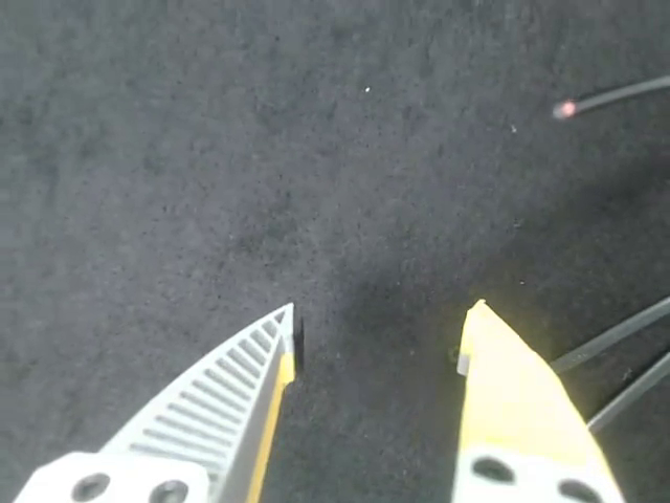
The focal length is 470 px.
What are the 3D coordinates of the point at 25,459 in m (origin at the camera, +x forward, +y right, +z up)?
(0.163, -0.102, -0.073)

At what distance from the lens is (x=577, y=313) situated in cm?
15.1

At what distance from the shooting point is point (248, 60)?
142mm

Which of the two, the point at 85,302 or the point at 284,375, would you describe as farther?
the point at 85,302

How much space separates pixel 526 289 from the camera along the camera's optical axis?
0.493ft

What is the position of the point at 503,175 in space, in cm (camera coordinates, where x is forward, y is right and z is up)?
(14.5, 5.4, 2.1)

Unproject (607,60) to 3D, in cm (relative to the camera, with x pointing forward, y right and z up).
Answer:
(14.0, 8.3, 5.4)

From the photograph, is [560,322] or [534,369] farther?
[560,322]

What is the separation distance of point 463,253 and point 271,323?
0.218ft

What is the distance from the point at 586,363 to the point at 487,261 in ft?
0.153

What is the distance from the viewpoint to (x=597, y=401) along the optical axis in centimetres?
15.5

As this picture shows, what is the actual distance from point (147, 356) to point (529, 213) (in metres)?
0.130

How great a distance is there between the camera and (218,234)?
0.150m

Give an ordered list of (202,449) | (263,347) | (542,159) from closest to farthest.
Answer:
(202,449) → (263,347) → (542,159)

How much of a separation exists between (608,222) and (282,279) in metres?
0.102

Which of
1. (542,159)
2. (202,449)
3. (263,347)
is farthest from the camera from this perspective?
(542,159)

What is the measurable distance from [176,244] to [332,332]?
0.057 meters

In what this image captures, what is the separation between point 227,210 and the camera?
0.490ft

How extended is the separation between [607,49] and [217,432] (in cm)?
14.6

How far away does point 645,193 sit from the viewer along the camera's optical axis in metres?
0.145

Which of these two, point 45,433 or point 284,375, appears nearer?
point 284,375

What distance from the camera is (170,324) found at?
0.155 meters

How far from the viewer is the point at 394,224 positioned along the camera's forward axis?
0.486ft
